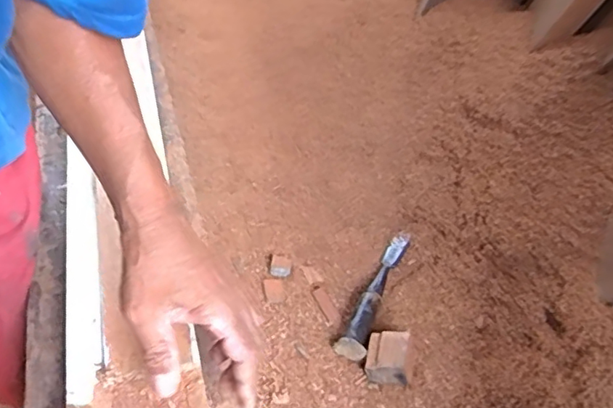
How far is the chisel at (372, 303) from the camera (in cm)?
81.1
